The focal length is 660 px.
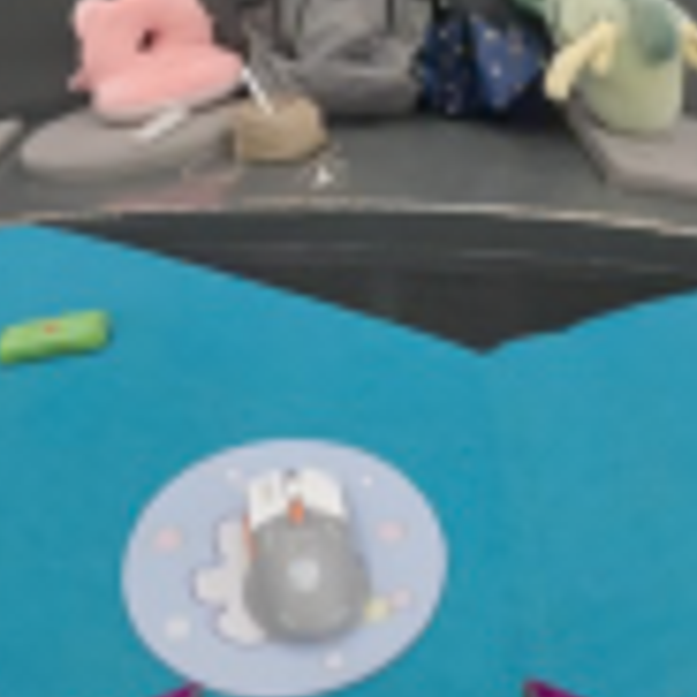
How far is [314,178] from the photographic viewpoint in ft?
3.12

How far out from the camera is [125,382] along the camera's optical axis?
544 millimetres

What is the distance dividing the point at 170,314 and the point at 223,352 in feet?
0.31

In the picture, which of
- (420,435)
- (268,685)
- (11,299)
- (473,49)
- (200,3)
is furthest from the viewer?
(200,3)

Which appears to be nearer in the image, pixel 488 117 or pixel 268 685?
pixel 268 685

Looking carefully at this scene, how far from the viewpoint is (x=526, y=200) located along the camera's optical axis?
0.89 metres

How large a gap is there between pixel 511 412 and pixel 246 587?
25.5cm

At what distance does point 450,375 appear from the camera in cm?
54.9

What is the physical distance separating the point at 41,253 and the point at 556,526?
68.8 cm

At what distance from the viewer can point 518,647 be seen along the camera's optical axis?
337 millimetres

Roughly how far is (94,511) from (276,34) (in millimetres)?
971

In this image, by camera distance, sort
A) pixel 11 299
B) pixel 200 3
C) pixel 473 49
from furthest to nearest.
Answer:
pixel 200 3, pixel 473 49, pixel 11 299

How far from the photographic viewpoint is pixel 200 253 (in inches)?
35.55

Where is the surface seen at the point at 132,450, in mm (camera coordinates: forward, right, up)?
(474, -162, -73)

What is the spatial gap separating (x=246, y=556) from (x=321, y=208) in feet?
1.88

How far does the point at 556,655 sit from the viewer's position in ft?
1.09

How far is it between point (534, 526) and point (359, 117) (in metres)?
0.98

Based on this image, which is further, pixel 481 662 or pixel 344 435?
pixel 344 435

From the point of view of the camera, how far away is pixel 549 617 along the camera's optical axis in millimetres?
352

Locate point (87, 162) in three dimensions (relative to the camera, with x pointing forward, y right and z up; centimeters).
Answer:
(97.5, -41.3, 30.7)

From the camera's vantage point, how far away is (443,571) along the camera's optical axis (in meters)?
0.38

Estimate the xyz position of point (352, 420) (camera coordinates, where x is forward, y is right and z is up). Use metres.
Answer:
(0.503, 0.003, -0.054)

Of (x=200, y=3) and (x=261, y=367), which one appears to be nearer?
(x=261, y=367)
